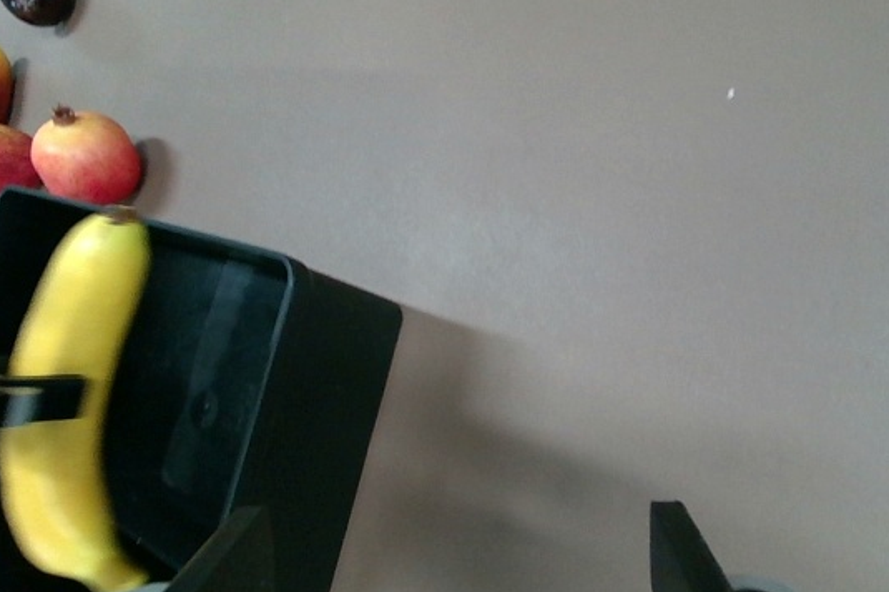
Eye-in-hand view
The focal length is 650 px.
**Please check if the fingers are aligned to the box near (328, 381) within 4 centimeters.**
no

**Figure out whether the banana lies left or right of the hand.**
Left.

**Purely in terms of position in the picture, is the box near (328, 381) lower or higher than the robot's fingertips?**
The box near (328, 381) is higher in the picture.

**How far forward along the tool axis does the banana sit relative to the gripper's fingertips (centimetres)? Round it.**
The banana is 20 centimeters ahead.

